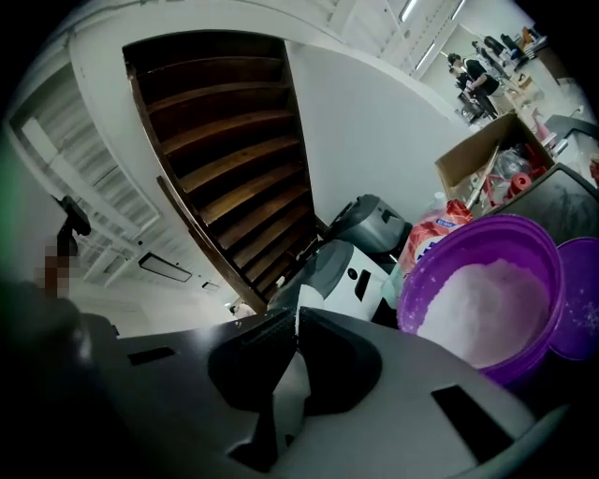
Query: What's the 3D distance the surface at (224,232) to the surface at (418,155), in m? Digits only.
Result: 1.72
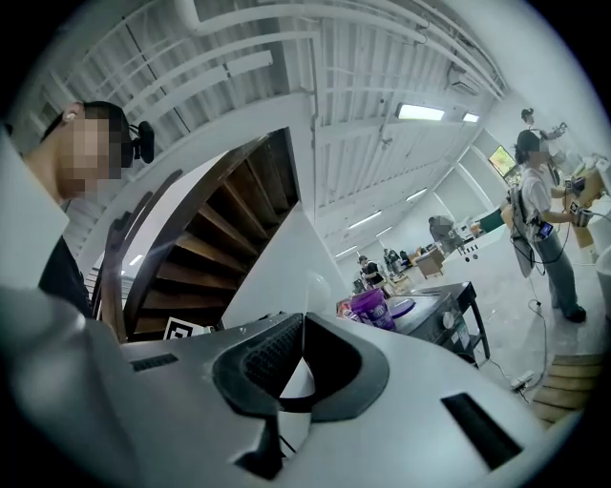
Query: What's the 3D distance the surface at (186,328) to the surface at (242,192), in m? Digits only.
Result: 1.33
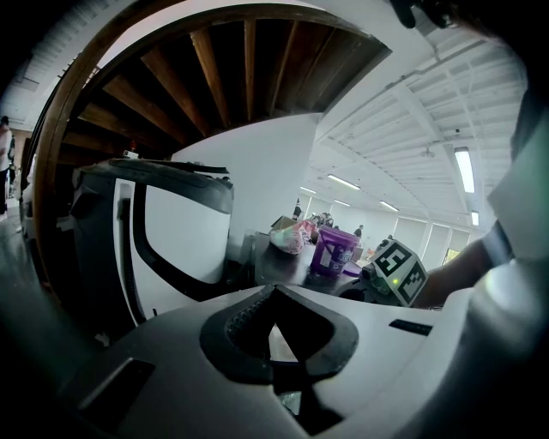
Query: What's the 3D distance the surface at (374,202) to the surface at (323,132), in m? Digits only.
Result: 4.08
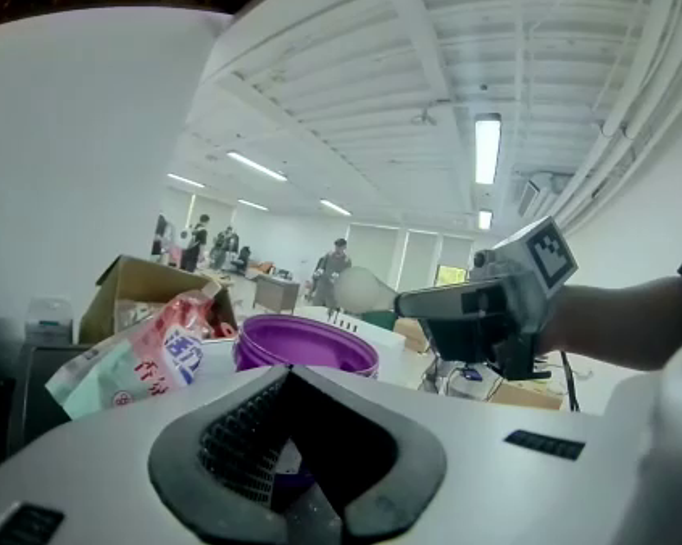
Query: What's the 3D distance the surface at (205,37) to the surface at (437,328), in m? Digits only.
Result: 1.85
